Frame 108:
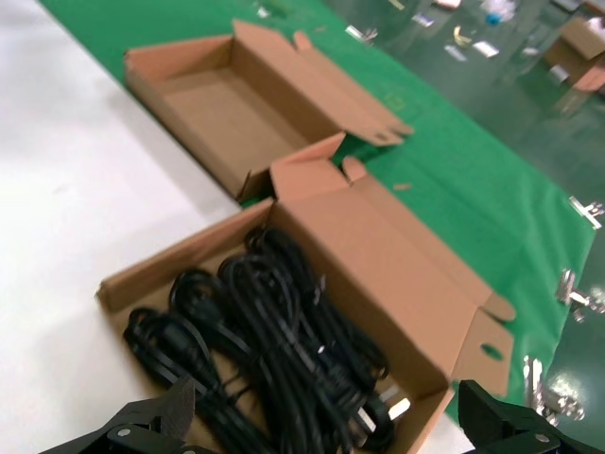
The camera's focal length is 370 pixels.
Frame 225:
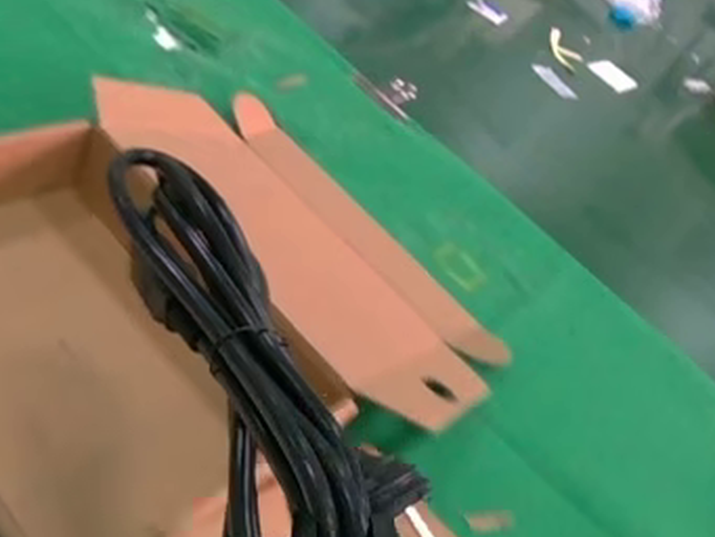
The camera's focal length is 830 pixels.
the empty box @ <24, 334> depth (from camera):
0.43m
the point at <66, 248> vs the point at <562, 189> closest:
The point at <66, 248>
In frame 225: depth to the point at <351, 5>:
3.00m
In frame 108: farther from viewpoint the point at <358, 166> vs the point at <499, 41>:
The point at <499, 41>
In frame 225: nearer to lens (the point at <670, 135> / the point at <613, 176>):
The point at <613, 176>
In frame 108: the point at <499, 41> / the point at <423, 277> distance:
4.24m
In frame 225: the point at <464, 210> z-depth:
0.76m
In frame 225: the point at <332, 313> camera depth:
0.52m
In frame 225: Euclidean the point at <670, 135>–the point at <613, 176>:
0.78m
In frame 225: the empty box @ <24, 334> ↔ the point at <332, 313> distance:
0.19m
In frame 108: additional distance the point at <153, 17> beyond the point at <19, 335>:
0.33m
